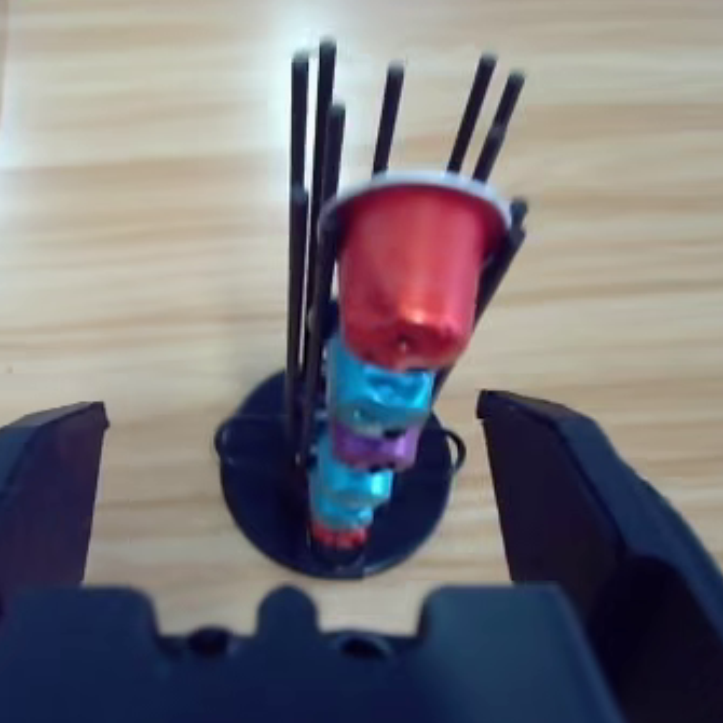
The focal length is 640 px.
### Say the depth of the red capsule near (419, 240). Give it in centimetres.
11.1 cm

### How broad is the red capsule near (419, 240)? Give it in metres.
0.024 m

